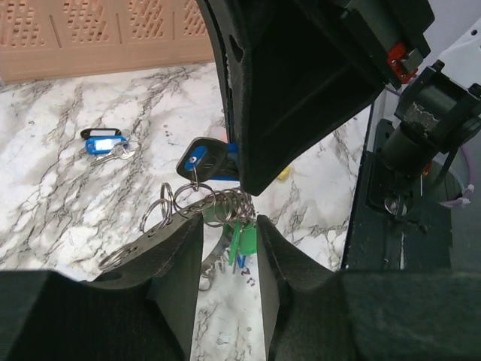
Prompt: Poking the blue-headed key located at (213,157) so it drifts toward the blue tag located at (98,144): left or right side, as the camera sees it?
Response: right

Prompt: A bar sliding in from the left side of the image would reach which one last, the blue tag located at (98,144) or the blue-headed key located at (213,157)?
Response: the blue-headed key

